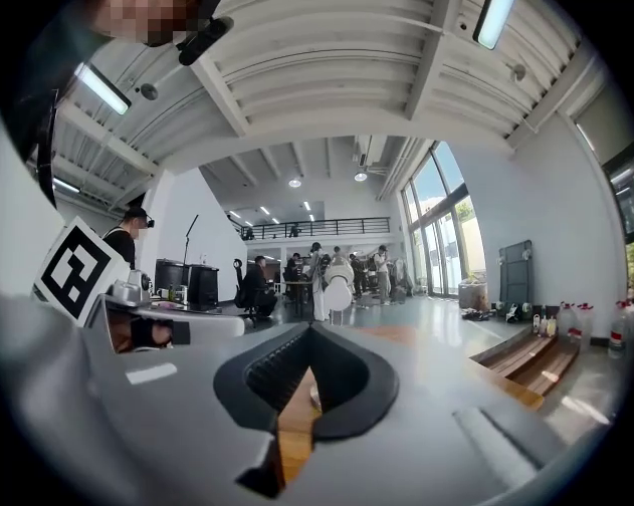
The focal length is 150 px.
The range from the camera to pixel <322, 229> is 268.7 in.
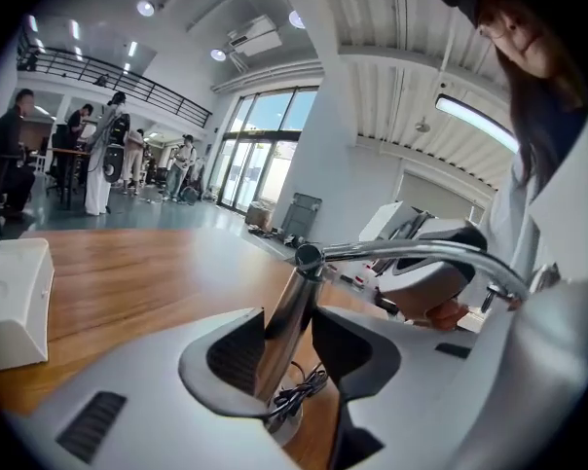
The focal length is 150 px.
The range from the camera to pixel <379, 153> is 97.0 in.
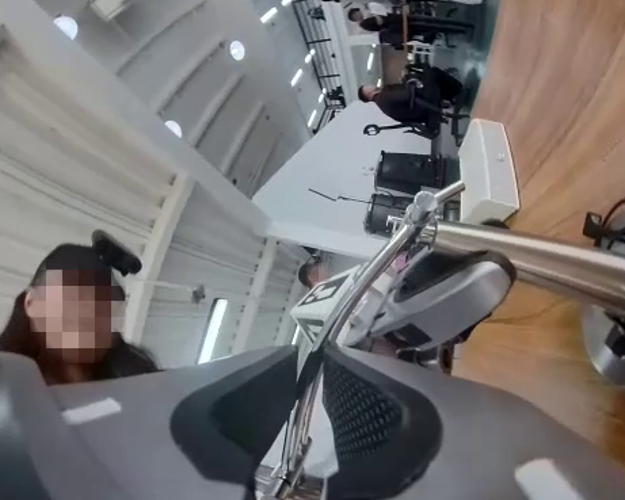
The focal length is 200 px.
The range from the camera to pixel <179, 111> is 161.6 in.
